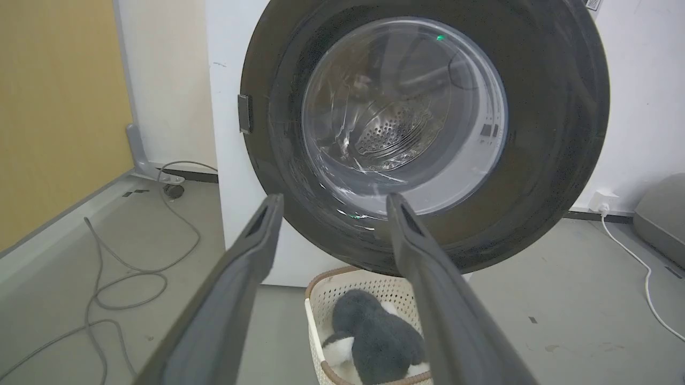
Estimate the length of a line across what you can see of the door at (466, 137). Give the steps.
True span: about 49.0 cm
Endpoints: (244, 137), (604, 137)
Span in the image = 604 - 244 = 360 px
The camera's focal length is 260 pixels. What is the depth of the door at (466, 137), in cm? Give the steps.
Depth = focal length * true span / span in the image = 260 * 49.0 / 360 = 35.4 cm
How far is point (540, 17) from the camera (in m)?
0.286
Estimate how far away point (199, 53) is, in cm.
87.9
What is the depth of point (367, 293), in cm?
60.3
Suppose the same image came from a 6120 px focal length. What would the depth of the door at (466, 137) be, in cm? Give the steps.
Depth = focal length * true span / span in the image = 6120 * 49.0 / 360 = 833.0 cm
